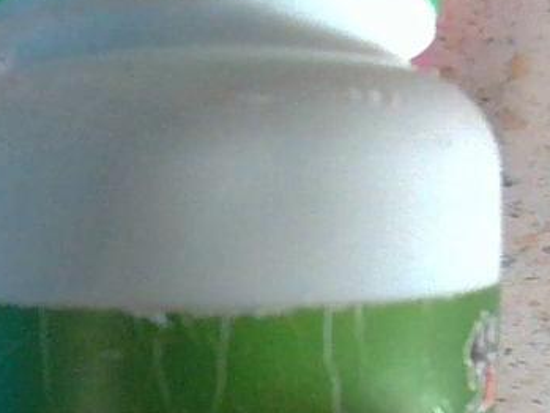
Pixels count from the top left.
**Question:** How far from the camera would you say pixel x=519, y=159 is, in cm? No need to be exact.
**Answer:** Around 10 cm

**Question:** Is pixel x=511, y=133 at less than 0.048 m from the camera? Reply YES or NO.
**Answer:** NO

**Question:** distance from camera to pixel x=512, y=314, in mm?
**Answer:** Around 130 mm

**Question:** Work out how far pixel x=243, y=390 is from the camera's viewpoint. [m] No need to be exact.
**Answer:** Around 0.04 m

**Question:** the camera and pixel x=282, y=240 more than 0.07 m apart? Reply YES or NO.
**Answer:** NO

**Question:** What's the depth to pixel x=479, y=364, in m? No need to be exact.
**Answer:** Around 0.05 m

